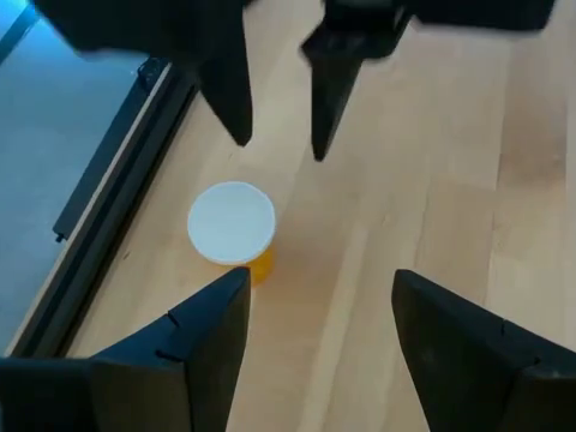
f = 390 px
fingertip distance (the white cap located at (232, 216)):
4 inches
